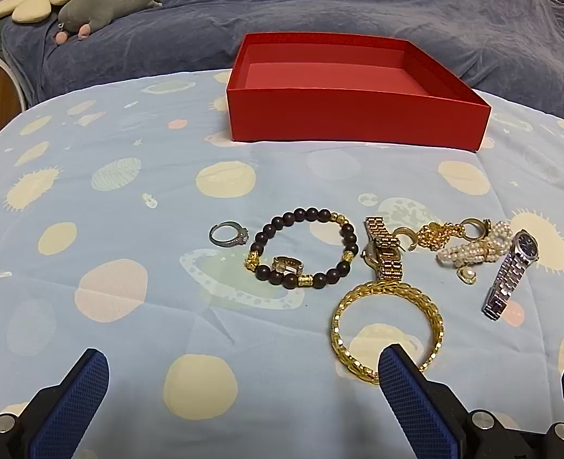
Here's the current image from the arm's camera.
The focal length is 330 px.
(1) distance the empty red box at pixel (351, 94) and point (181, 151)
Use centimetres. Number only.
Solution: 15.2
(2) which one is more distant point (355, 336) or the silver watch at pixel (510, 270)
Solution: silver watch at pixel (510, 270)
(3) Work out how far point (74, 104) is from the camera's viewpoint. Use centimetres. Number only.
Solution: 40.6
